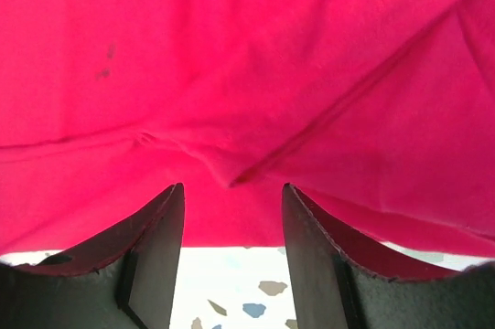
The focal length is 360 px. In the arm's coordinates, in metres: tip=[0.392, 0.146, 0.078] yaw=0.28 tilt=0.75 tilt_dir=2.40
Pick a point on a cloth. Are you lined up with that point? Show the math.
Cloth: at (119, 63)
Spot straight below the gripper: (282, 157)
Gap right in the image ≈ -0.114 m
Gap up in the image ≈ 0.051 m
Image right, in the arm's axes = (cos(yaw), sin(yaw)) = (cos(0.28), sin(0.28)) = (0.961, 0.276)
Image up, in the arm's axes = (-sin(yaw), cos(yaw)) = (-0.276, 0.961)
Move = gap right * image right + gap up * image up = -0.114 * (0.961, 0.276) + 0.051 * (-0.276, 0.961) = (-0.124, 0.018) m
Goal = tip + move = (0.392, 0.146) + (-0.124, 0.018) = (0.268, 0.164) m
Distance to move = sqrt((-0.124)^2 + 0.018^2) = 0.125 m
Lined up (within 0.02 m)? 0.125 >= 0.02, so no
